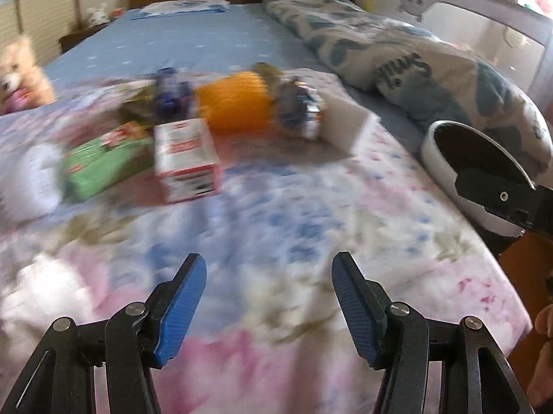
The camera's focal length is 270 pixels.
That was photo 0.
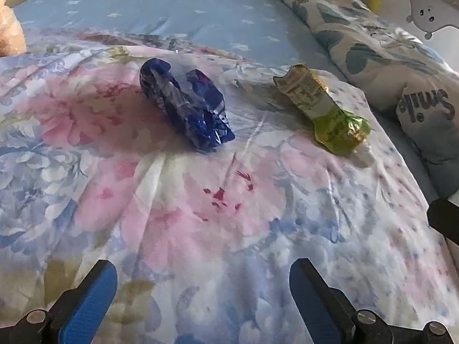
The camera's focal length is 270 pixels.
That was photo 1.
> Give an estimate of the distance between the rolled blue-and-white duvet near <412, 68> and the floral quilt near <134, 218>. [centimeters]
around 59 cm
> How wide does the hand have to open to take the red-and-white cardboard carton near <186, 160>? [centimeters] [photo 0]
around 5 cm
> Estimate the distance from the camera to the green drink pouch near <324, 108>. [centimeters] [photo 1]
around 26 cm
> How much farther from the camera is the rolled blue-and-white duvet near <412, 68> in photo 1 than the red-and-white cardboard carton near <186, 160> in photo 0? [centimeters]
18 cm
